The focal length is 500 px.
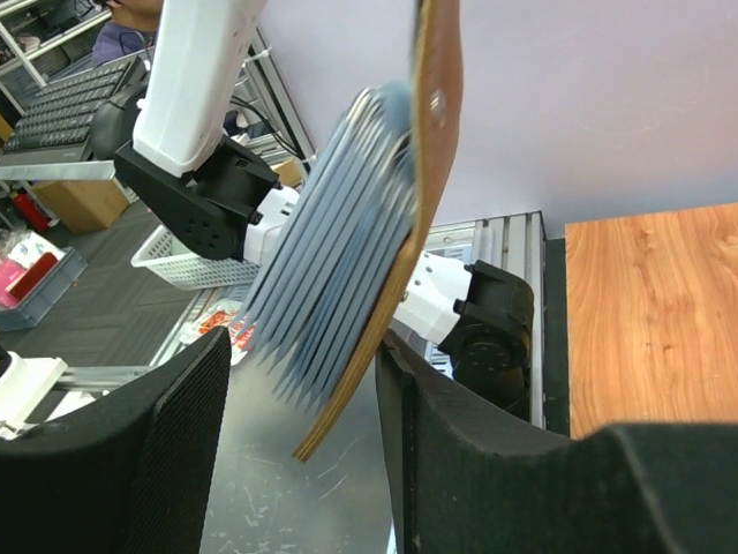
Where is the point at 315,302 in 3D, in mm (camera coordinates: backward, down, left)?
(-123, 6, 14)

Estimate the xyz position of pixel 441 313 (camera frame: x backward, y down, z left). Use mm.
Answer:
(-418, 30, -58)

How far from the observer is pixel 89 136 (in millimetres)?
509

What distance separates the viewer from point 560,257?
659 millimetres

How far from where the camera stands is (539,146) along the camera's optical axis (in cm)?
66.1

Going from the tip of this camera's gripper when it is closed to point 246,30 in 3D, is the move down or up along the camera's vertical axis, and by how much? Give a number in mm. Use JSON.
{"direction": "up", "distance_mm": 180}

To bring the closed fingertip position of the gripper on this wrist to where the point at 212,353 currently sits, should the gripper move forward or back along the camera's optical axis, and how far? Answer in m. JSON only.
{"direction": "back", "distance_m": 0.028}

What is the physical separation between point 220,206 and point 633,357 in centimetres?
41.8

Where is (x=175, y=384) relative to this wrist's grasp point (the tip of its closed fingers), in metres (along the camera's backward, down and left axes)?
(0.054, 0.002, 0.018)

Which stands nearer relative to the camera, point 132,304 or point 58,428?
point 58,428

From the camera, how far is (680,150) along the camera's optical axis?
24.40 inches

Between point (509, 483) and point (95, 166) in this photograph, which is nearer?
point (509, 483)

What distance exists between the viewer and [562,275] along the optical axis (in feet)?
2.076

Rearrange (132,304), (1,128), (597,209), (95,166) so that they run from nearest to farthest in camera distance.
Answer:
(95,166) → (597,209) → (132,304) → (1,128)

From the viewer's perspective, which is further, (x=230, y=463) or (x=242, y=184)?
(x=230, y=463)

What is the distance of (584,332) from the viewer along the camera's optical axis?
1.800 feet

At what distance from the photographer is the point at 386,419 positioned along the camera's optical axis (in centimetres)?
11.9

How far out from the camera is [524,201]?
28.38 inches

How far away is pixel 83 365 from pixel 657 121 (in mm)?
2591

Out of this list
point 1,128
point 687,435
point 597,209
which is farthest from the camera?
point 1,128

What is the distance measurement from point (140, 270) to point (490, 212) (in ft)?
8.988

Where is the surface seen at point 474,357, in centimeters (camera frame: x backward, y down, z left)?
(-42.9, 6.8, -8.8)

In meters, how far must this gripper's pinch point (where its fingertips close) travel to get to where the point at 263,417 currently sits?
0.499

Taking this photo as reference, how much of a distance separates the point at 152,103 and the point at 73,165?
221 millimetres

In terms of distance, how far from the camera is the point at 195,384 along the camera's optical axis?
0.340 ft

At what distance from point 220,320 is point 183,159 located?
44.5 centimetres

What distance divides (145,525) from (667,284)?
602mm
